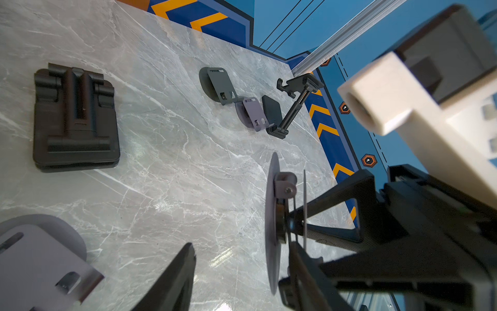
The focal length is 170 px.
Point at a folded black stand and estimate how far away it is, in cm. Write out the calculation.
Position in the image: (75, 118)
Endpoints: (69, 67), (77, 169)
Size in pixels = √((77 − 69)² + (169 − 67)²) = 102 px
Real size ≈ 11.0 cm
Distance = focal length × real size / size in pixels = 170 × 11.0 / 102 = 18.3 cm
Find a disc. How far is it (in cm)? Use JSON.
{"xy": [271, 228], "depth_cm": 10.5}
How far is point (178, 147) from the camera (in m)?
0.281
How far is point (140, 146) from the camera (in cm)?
24.4
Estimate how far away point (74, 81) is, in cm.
19.7
